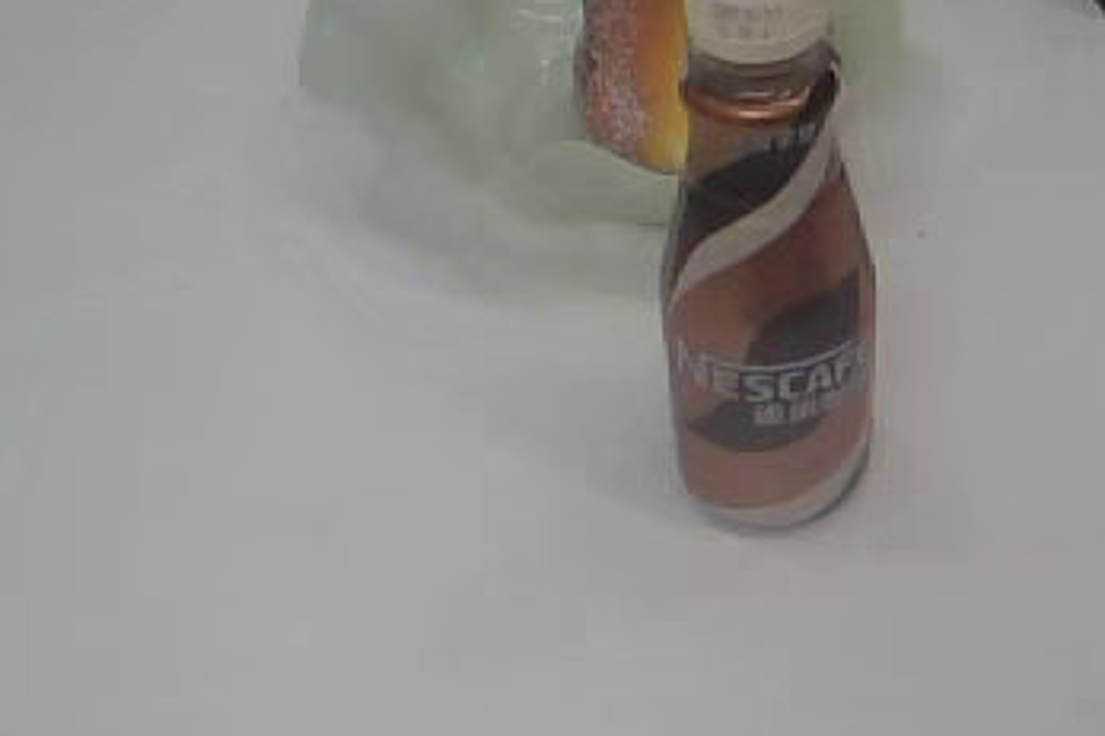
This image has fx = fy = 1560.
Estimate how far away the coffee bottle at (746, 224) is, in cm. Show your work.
True span ≈ 4.7 cm
Endpoints: (673, 224), (861, 224)
Span in the image = 861 - 673 = 188 px
Depth = focal length · true span / span in the image = 1560 · 4.7 / 188 = 39.0 cm
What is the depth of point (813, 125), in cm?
36.2
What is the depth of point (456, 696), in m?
0.425
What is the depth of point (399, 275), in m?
0.538
